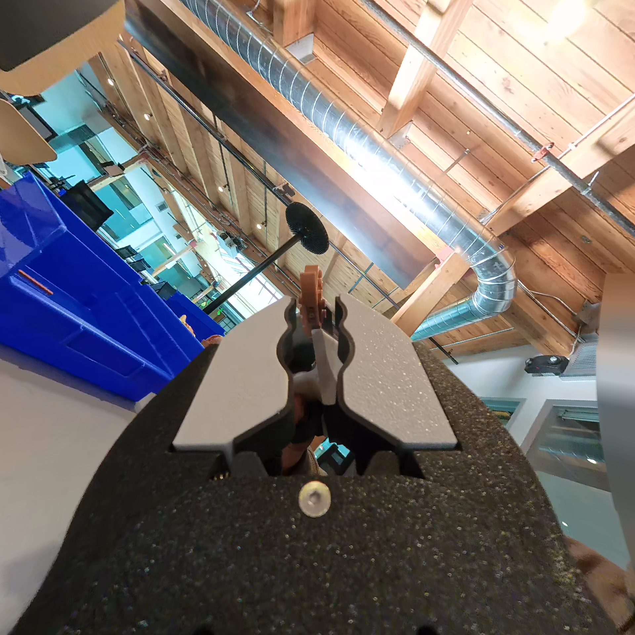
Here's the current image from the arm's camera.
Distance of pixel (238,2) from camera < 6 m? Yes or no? yes
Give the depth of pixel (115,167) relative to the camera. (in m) 4.61 m
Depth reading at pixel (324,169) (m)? 2.56 m
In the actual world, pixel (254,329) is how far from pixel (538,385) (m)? 3.02 m
